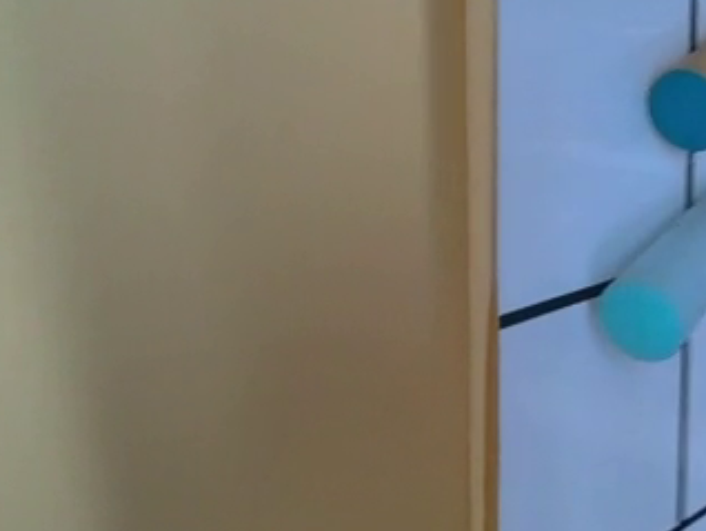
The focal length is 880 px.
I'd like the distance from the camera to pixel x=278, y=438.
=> 15.6 cm.
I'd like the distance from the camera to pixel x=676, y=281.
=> 22.6 cm.
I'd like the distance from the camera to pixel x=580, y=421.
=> 25.5 cm.
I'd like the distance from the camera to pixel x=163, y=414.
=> 16.1 cm.
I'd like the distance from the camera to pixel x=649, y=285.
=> 22.4 cm.
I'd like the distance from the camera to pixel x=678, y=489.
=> 29.6 cm.
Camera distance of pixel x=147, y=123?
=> 15.3 cm.
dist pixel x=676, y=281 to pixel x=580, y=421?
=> 5.5 cm.
